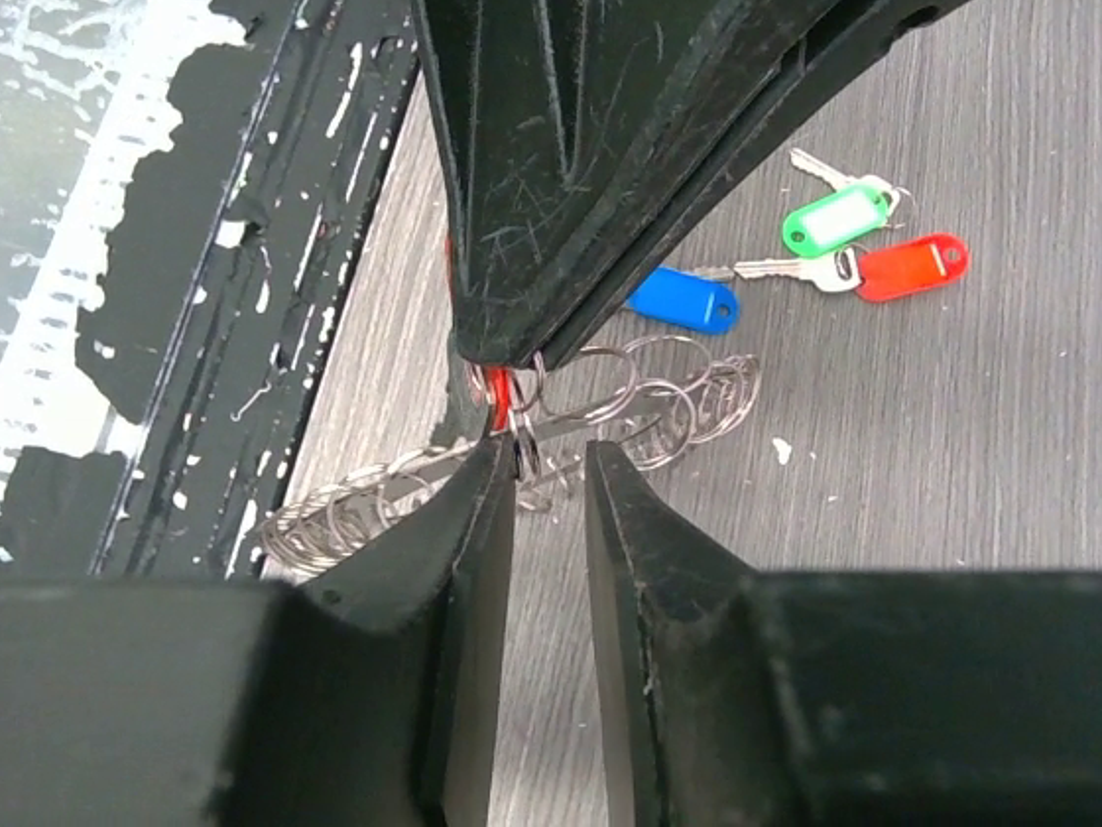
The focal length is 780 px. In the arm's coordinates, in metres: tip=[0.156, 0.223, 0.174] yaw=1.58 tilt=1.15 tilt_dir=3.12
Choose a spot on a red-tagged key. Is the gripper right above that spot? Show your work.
Red-tagged key: at (914, 266)
Spot straight below the gripper: (527, 522)
Gap right in the picture ≈ 0.162 m
Gap up in the picture ≈ 0.106 m
Picture right, in the arm's axes = (cos(yaw), sin(yaw)) = (cos(1.58), sin(1.58)) = (-0.009, 1.000)
Picture up, in the arm's axes = (-sin(yaw), cos(yaw)) = (-1.000, -0.009)
Move = gap right × picture right + gap up × picture up = 0.162 × (-0.009, 1.000) + 0.106 × (-1.000, -0.009) = (-0.107, 0.161) m
Goal = tip + move = (0.156, 0.223) + (-0.107, 0.161) = (0.049, 0.384) m
Length of the move = √((-0.107)² + 0.161²) = 0.193 m
Lined up (within 0.02 m)? 0.193 ≥ 0.02, so no
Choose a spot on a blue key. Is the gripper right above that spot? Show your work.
Blue key: at (673, 296)
Spot straight below the gripper: (527, 522)
Gap right in the picture ≈ 0.060 m
Gap up in the picture ≈ 0.092 m
Picture right, in the arm's axes = (cos(yaw), sin(yaw)) = (cos(1.58), sin(1.58)) = (-0.009, 1.000)
Picture up, in the arm's axes = (-sin(yaw), cos(yaw)) = (-1.000, -0.009)
Move = gap right × picture right + gap up × picture up = 0.060 × (-0.009, 1.000) + 0.092 × (-1.000, -0.009) = (-0.093, 0.059) m
Goal = tip + move = (0.156, 0.223) + (-0.093, 0.059) = (0.063, 0.282) m
Length of the move = √((-0.093)² + 0.059²) = 0.110 m
Lined up (within 0.02 m)? 0.110 ≥ 0.02, so no
